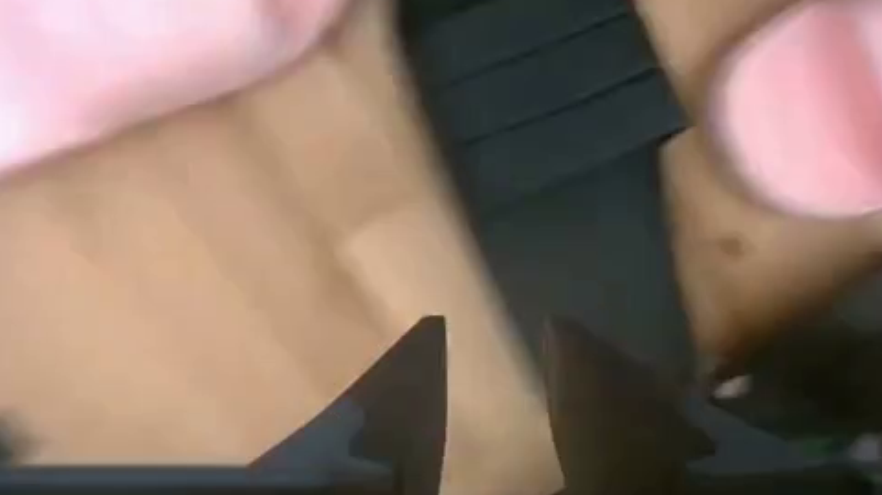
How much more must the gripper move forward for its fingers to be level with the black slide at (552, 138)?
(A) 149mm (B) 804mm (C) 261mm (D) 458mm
A
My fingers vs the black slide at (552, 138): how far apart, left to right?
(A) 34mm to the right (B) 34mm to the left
A
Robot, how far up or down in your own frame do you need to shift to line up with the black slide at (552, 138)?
6mm up.
